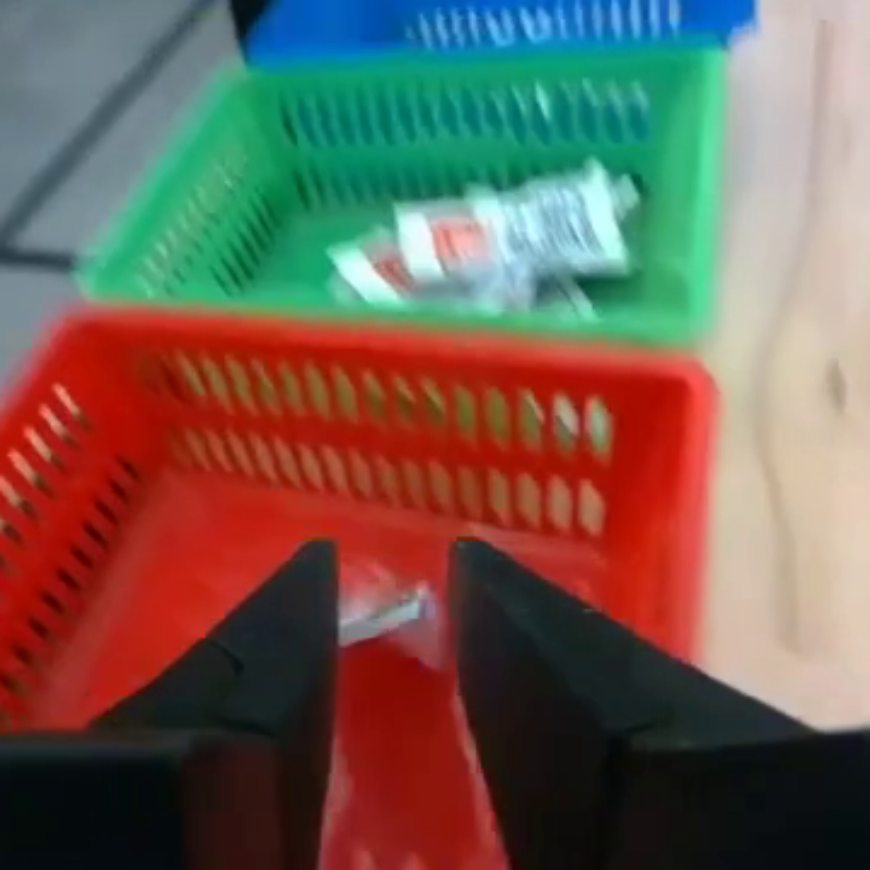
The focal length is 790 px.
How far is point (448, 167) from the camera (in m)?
0.258
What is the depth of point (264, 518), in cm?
21.3
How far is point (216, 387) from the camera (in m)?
0.197
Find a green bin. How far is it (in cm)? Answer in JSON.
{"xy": [317, 143], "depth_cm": 26.8}
